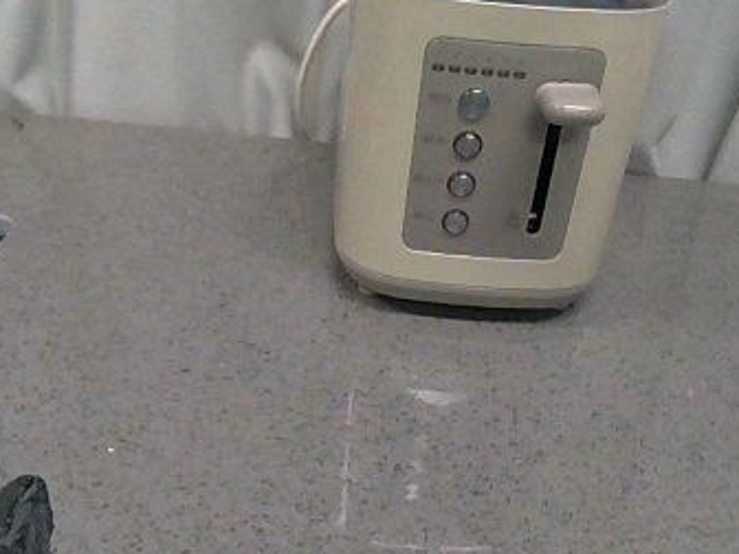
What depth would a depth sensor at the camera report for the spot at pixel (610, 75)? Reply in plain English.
42.7 centimetres, roughly.
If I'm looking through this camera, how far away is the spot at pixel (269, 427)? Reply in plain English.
Around 40.4 centimetres.
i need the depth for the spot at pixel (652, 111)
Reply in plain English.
Somewhere near 69.4 centimetres.
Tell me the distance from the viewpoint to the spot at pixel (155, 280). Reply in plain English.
Close to 51.8 centimetres.
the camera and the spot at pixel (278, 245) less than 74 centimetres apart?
yes
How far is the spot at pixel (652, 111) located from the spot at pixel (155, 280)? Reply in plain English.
Looks like 40.6 centimetres.
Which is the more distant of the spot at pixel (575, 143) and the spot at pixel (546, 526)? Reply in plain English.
Looks like the spot at pixel (575, 143).
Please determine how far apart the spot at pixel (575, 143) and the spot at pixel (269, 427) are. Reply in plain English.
roughly 20.3 centimetres
